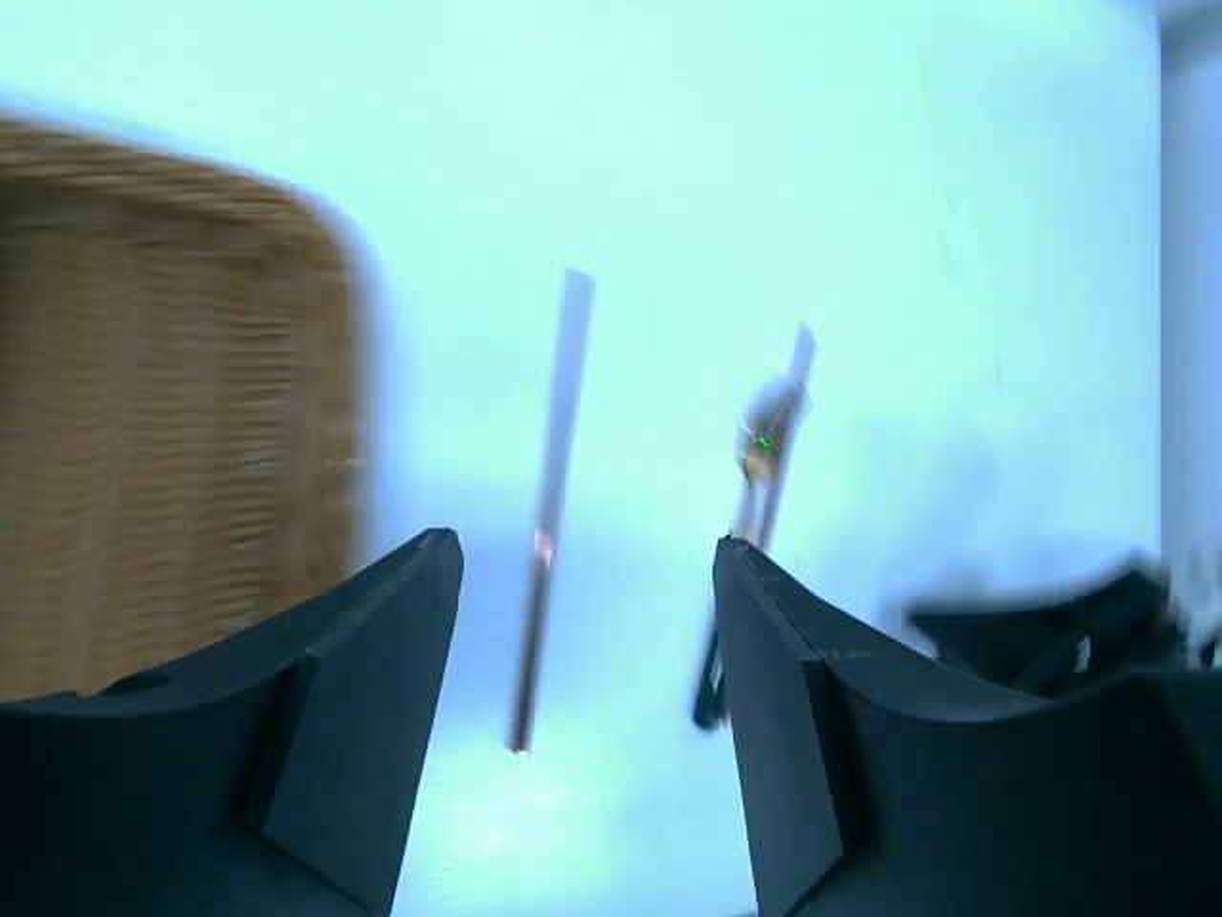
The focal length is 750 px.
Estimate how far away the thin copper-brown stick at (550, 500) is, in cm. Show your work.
Physical span ≈ 22.8 cm
Edge pixels: (516, 751), (581, 274)
Apparent span = √((581 − 516)² + (751 − 274)²) = 481 px
Depth = focal length × physical span ÷ apparent span = 750 × 22.8 ÷ 481 = 35.6 cm
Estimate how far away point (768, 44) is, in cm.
43.7
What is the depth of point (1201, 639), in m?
0.385
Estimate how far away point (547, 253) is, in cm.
35.9
